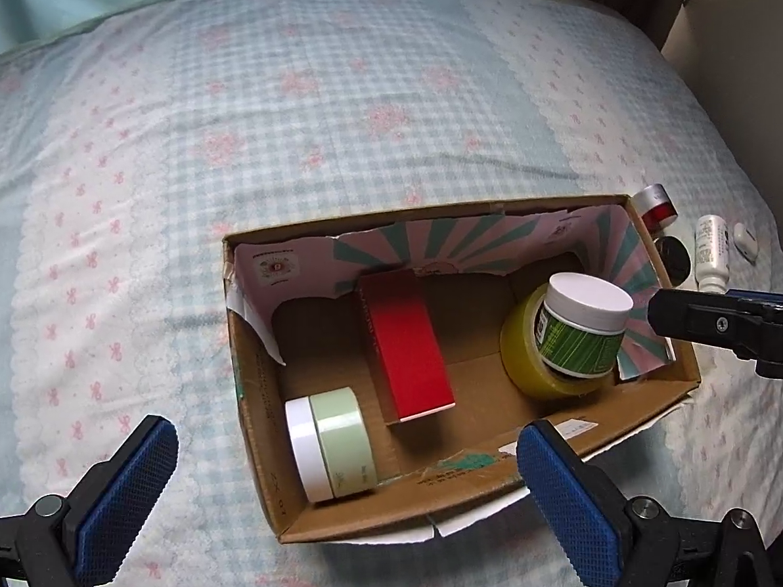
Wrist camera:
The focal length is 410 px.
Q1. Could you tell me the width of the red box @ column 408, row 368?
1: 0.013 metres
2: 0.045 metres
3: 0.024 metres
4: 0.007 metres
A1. 2: 0.045 metres

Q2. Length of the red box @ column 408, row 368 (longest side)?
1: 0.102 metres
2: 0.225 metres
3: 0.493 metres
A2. 1: 0.102 metres

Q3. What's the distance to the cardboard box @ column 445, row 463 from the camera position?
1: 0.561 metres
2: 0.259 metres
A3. 2: 0.259 metres

